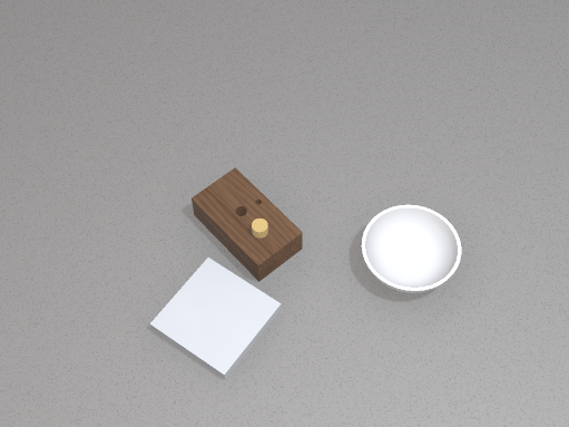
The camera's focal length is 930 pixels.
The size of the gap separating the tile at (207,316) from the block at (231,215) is 10 mm.
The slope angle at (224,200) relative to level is 0 degrees.
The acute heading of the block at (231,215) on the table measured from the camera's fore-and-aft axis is 40 degrees.
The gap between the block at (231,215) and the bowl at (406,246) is 49 mm.
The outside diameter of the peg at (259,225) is 13 mm.
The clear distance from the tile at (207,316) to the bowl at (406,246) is 76 mm.
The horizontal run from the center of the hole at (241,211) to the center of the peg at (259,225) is 25 mm.
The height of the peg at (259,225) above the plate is 9 mm.
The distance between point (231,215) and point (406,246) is 150 mm.
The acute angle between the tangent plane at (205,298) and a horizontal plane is 0 degrees.
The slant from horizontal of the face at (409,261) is 0 degrees.
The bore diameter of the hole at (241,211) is 10 mm.
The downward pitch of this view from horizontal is 58 degrees.
